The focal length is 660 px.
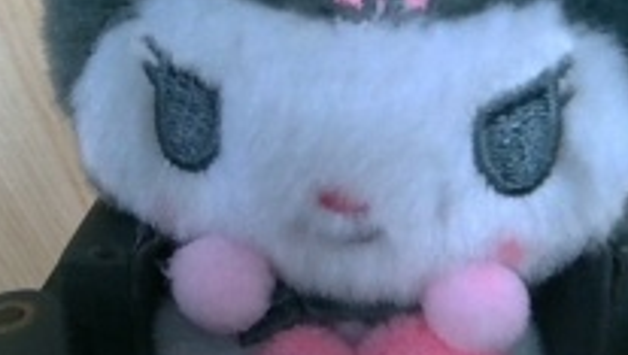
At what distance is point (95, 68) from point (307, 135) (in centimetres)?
2.4

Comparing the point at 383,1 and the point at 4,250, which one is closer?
the point at 383,1

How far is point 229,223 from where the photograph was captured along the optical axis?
7.3cm

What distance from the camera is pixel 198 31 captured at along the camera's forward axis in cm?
6.6

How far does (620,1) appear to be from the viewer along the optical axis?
65 millimetres

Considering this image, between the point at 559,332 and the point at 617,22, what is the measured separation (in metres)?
0.04

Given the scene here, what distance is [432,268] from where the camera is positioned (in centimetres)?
7.2

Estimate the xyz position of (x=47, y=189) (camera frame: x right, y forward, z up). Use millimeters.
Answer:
(-85, 206, -4)

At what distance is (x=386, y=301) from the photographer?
0.243ft

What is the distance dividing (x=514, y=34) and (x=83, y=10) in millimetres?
44

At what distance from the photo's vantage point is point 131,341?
74mm

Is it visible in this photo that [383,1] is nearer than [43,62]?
Yes

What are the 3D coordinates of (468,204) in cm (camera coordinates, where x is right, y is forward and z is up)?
(1.6, 7.0, -0.3)

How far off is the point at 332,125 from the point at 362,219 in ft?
0.04

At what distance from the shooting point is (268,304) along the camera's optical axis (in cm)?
7.5

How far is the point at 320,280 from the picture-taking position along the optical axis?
0.07 meters

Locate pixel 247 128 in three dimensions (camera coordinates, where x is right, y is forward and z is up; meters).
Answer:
(-0.007, 0.068, 0.005)

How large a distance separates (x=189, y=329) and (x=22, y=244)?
0.495ft

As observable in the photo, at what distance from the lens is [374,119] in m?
0.07

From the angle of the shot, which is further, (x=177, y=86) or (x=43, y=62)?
(x=43, y=62)
